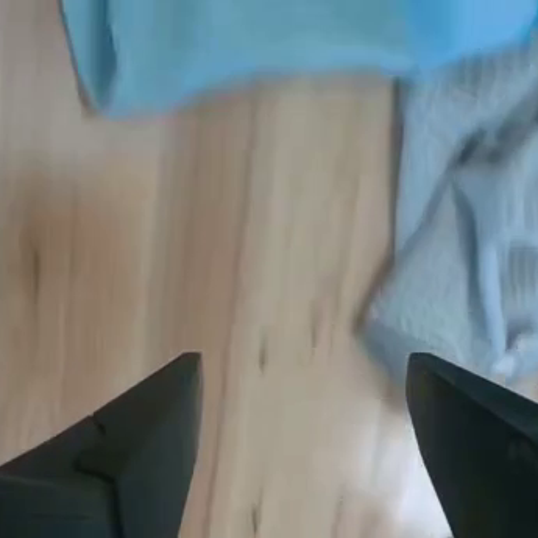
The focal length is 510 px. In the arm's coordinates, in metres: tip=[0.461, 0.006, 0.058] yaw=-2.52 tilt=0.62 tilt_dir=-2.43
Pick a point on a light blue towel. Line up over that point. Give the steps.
Light blue towel: pixel (164, 52)
Where the gripper would land: (166, 288)
Offset right in the image ≈ -0.002 m
Offset up in the image ≈ 0.068 m
Image right, in the arm's axes = (cos(yaw), sin(yaw)) = (cos(-2.52), sin(-2.52)) = (-0.813, -0.582)
Image up, in the arm's axes = (-sin(yaw), cos(yaw)) = (0.582, -0.813)
Move = offset right · image right + offset up · image up = -0.002 · (-0.813, -0.582) + 0.068 · (0.582, -0.813) = (0.041, -0.054) m
Target = tip + move = (0.461, 0.006) + (0.041, -0.054) = (0.502, -0.048) m
Distance to move = √(0.041² + (-0.054)²) = 0.068 m
Lined up before moving (within 0.02 m)? 0.068 ≥ 0.02, so no
